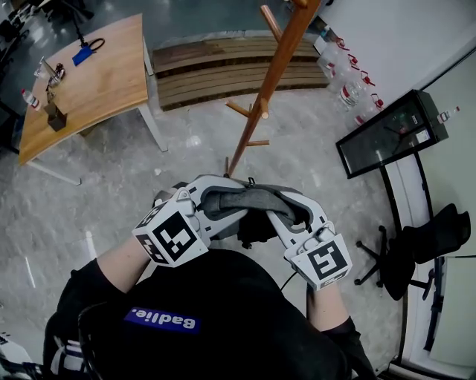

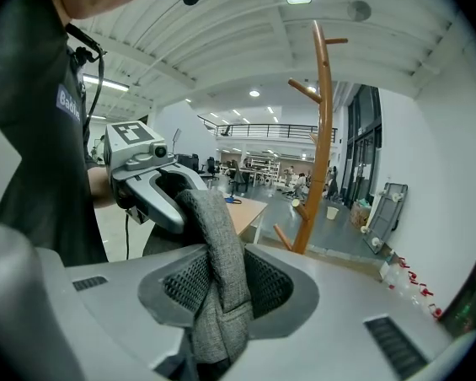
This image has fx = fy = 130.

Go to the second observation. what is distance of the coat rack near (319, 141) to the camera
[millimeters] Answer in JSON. {"answer_mm": 255}
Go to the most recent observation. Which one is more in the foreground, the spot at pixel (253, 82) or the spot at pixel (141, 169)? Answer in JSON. {"answer": "spot at pixel (141, 169)"}
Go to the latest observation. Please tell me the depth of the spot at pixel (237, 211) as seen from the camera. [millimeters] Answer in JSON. {"answer_mm": 1355}
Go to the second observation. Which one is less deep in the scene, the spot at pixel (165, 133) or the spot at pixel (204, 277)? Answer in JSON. {"answer": "spot at pixel (204, 277)"}
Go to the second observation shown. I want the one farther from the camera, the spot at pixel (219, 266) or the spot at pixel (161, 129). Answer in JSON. {"answer": "spot at pixel (161, 129)"}
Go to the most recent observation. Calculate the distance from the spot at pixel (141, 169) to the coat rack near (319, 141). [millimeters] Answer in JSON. {"answer_mm": 350}
